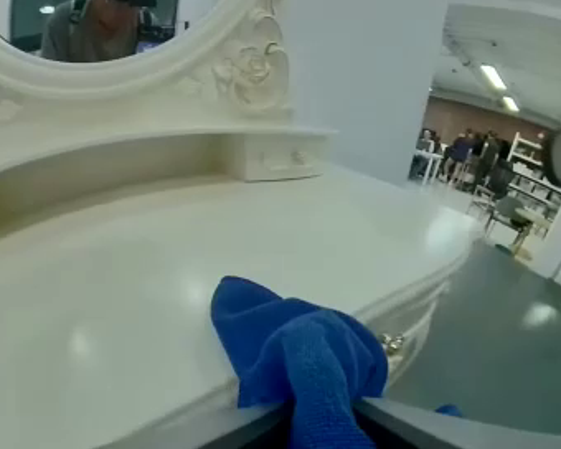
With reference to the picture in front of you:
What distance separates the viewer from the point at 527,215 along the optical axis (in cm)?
227.0

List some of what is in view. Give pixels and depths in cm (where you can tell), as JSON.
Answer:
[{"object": "tabletop", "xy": [43, 339]}, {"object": "blue cloth", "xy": [299, 355], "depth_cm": 9.3}]

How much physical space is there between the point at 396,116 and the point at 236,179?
654 millimetres

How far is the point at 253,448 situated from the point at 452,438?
6.4cm

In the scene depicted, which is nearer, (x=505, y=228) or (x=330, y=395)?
(x=330, y=395)

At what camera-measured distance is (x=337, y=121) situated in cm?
68.5

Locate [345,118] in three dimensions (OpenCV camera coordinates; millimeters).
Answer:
(176, -310, 694)

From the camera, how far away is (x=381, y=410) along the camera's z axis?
0.236ft

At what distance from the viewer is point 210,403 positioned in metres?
0.119

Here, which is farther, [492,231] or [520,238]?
[492,231]

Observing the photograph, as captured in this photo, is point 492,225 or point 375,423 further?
point 492,225

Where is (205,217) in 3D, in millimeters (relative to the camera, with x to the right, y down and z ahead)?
(-98, -11, 333)

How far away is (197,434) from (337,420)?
0.165ft

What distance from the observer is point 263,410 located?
79 mm

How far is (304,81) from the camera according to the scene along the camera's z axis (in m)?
0.574

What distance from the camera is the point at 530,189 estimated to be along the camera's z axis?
3.358 meters

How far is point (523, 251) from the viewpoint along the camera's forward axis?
2.291 metres

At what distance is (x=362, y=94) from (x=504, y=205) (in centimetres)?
326.9
